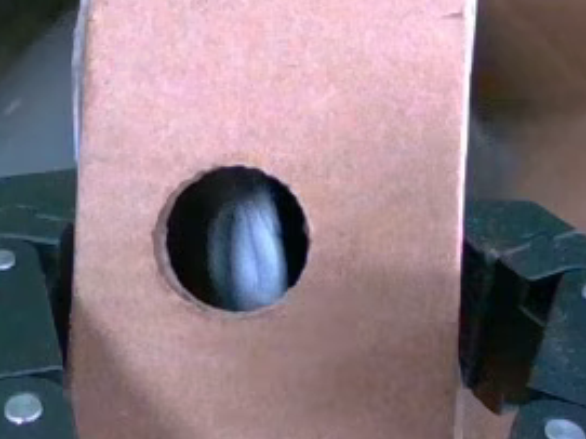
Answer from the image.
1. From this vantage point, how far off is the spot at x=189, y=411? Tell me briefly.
The spot at x=189, y=411 is at a depth of 12.2 cm.
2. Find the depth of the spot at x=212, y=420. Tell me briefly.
The estimated depth of the spot at x=212, y=420 from the camera is 12.2 cm.
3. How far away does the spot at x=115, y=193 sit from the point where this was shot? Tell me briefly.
The camera sees the spot at x=115, y=193 at a depth of 11.9 cm.
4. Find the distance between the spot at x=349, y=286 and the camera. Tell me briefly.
Looking through the camera, the spot at x=349, y=286 is about 12.3 cm away.
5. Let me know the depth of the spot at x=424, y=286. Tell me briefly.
The distance between the lens and the spot at x=424, y=286 is 12.4 cm.
